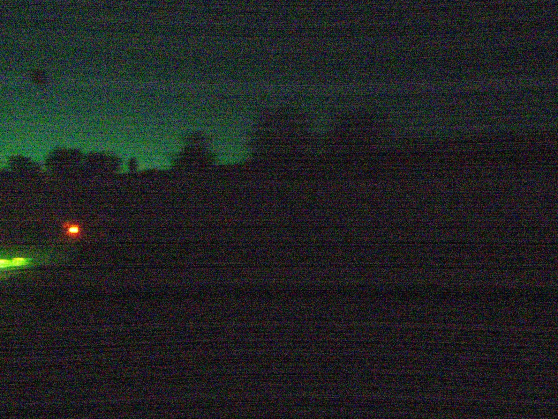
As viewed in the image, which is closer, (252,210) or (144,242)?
(144,242)

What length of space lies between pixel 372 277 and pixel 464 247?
4025 millimetres

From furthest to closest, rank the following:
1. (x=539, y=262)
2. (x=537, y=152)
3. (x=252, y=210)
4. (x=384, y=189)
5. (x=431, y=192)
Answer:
(x=537, y=152) → (x=252, y=210) → (x=384, y=189) → (x=431, y=192) → (x=539, y=262)

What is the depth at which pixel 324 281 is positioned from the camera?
26.8 ft

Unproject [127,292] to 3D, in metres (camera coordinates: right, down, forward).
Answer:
(-3.10, 1.63, 7.19)

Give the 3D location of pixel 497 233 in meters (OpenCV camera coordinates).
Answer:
(7.09, 0.75, 10.73)

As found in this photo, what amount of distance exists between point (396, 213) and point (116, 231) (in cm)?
1742

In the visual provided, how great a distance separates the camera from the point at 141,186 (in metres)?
28.6

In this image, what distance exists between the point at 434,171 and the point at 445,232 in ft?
18.5

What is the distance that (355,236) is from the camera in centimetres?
1361

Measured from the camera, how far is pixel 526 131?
25075 mm

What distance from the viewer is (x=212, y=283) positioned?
8.14 metres

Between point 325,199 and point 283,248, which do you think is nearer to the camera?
point 283,248

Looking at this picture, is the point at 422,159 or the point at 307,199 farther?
the point at 307,199

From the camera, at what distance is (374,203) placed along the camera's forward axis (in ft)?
50.0

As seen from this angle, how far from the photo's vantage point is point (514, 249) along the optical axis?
10063mm

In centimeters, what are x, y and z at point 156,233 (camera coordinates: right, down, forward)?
(-635, 119, 1815)

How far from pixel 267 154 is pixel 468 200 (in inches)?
520

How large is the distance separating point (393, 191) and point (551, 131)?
16.5 metres

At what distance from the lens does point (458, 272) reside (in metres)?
9.09

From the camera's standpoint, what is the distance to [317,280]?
8.28m

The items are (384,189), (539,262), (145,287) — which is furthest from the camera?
(384,189)

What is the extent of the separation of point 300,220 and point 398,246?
4.75 m
